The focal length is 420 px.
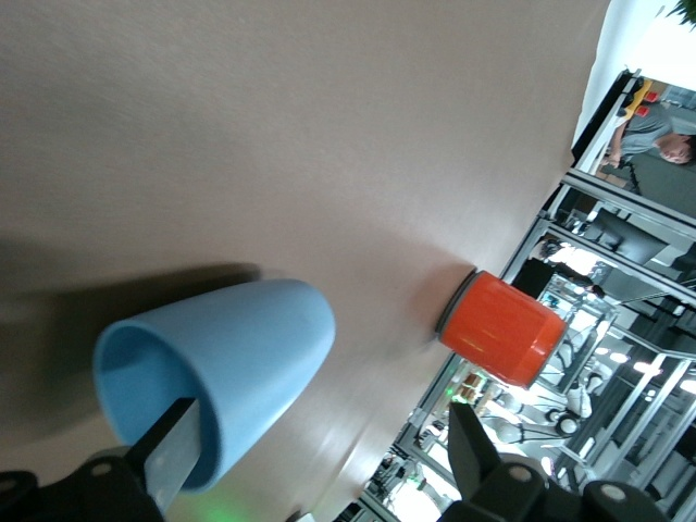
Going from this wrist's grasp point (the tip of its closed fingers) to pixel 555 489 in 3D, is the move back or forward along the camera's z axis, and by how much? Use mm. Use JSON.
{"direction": "back", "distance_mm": 59}

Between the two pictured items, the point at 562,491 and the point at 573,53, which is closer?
the point at 562,491

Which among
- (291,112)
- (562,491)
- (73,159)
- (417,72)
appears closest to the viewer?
(562,491)

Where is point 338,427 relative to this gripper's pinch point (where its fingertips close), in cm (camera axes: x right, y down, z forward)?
(-0.9, 18.2, 46.7)

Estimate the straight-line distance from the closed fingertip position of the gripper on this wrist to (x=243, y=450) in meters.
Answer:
0.045

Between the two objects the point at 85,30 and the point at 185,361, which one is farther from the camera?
the point at 185,361

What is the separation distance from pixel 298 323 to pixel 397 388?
71.8 centimetres

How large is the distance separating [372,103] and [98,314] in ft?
0.626

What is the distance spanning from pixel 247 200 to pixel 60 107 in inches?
3.80

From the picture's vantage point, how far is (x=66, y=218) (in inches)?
5.68

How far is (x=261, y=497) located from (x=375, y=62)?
48.4cm

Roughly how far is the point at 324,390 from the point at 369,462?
2.519 ft

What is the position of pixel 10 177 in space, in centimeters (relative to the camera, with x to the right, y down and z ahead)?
(-10.2, -2.6, 12.5)

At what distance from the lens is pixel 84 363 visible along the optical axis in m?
0.183

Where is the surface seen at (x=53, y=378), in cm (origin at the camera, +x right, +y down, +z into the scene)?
(-12.4, 4.7, 17.4)

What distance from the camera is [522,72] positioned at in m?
0.474

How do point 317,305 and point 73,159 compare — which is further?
point 317,305

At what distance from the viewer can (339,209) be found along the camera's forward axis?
29.6 cm

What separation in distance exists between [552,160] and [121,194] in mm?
1058

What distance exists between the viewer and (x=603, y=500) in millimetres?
94

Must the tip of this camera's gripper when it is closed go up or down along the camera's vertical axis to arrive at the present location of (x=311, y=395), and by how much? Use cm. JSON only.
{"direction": "down", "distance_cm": 7.7}

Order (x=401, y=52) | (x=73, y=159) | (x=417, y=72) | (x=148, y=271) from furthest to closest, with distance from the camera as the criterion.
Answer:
(x=417, y=72) > (x=401, y=52) > (x=148, y=271) > (x=73, y=159)

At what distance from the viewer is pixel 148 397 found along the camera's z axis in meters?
0.197

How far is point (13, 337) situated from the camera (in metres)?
0.151

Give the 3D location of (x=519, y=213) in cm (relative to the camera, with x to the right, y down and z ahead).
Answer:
(40.6, -12.6, 101.6)

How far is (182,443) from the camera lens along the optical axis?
0.449 ft

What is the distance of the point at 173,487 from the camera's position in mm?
130
